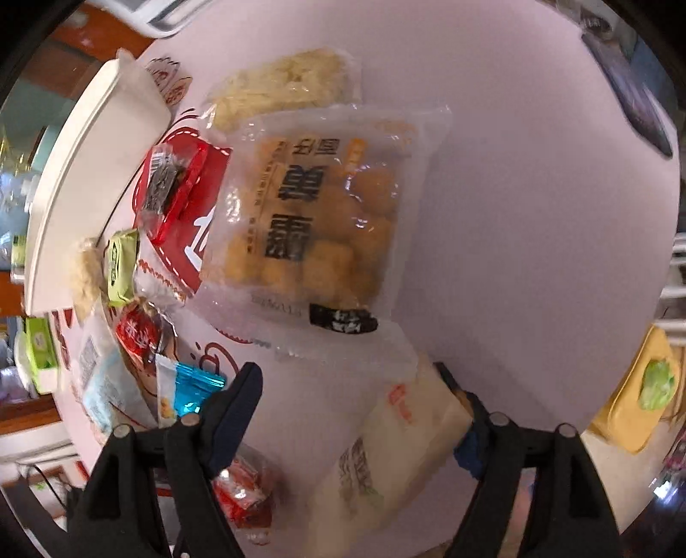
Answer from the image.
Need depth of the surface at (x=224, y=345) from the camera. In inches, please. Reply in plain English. About 5.9 inches from the camera.
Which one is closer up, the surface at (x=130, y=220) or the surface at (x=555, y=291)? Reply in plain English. Pretty sure it's the surface at (x=555, y=291).
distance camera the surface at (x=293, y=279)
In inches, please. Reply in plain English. 3.7 inches, roughly.
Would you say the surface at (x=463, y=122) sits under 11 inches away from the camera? Yes
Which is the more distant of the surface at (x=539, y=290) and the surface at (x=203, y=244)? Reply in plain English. Farther: the surface at (x=203, y=244)
